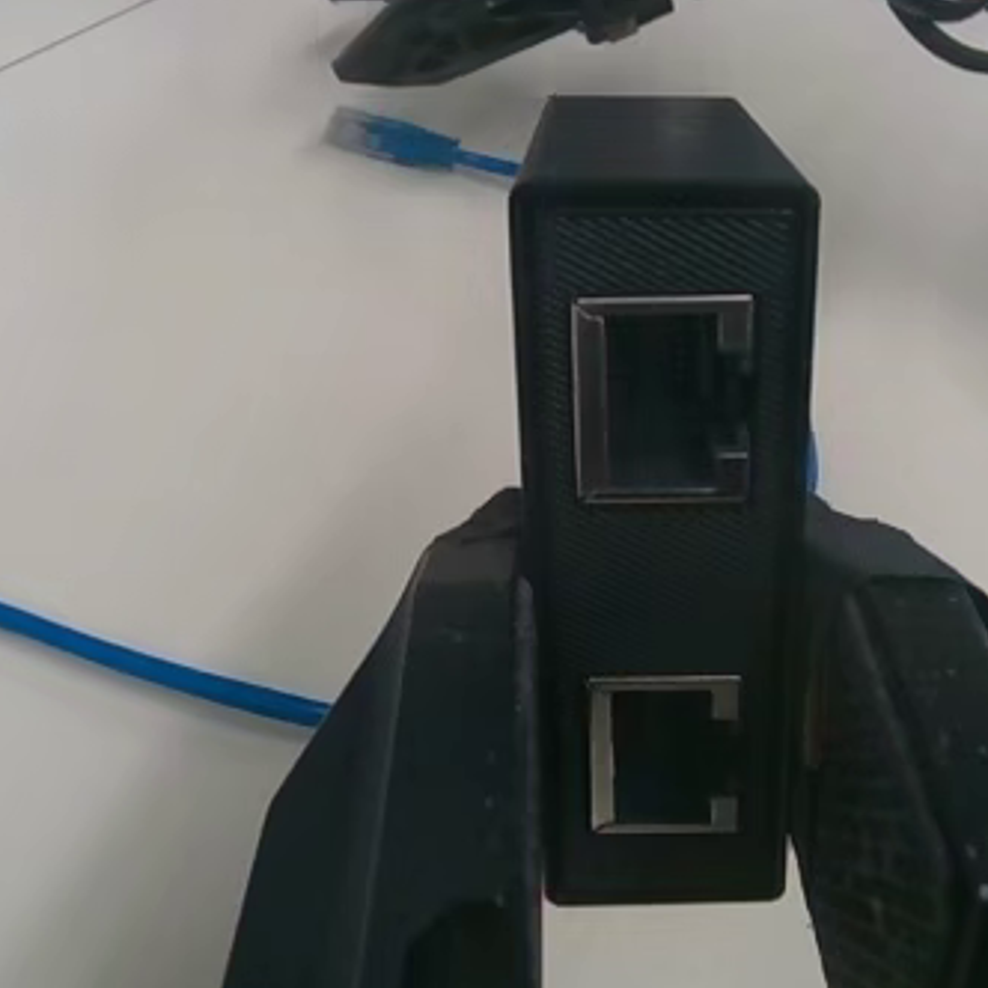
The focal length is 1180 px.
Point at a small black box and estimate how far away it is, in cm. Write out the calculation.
Pixel: (665, 224)
Opposite edges: (525, 499), (804, 499)
Apparent size = 804 - 525 = 279 px
Real size ≈ 1.9 cm
Depth = focal length * real size / apparent size = 1180 * 1.9 / 279 = 8.0 cm
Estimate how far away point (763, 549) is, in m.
0.079
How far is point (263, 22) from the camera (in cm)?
39.0
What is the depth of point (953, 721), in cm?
6.5
